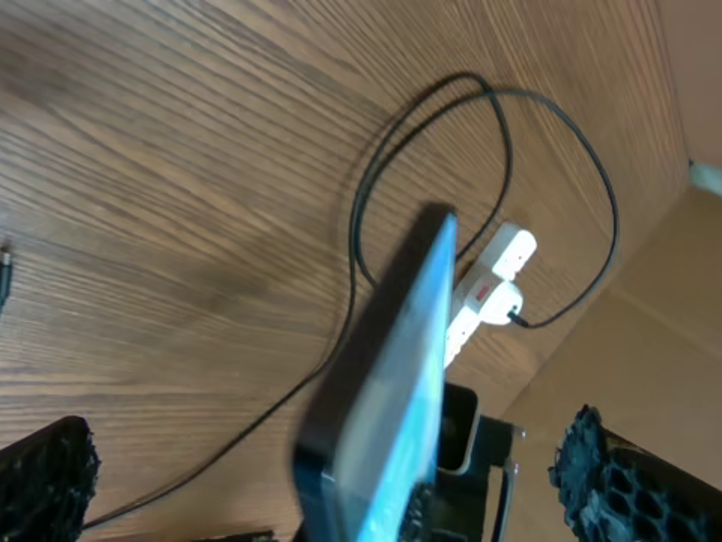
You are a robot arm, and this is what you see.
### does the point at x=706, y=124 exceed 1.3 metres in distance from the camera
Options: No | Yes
No

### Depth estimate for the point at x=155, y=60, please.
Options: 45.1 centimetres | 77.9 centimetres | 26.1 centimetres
26.1 centimetres

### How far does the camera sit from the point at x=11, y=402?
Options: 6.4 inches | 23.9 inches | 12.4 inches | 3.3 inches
12.4 inches

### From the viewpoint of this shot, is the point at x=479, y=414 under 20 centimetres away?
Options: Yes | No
No

